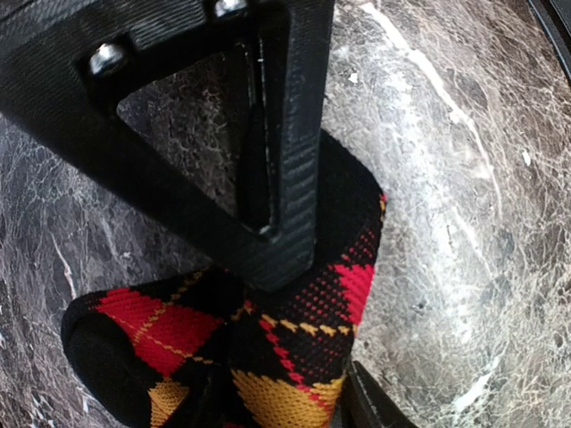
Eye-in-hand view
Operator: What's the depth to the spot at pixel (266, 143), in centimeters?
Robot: Around 6.6 cm.
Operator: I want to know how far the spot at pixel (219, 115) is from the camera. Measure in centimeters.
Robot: Roughly 10.4 cm from the viewpoint.
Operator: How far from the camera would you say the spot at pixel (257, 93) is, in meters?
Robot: It's roughly 0.068 m from the lens.
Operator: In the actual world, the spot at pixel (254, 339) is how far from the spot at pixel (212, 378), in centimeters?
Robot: About 1.9 cm apart.
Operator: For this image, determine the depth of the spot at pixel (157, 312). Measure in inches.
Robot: 3.7 in from the camera.
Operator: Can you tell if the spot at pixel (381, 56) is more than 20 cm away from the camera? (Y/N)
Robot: N
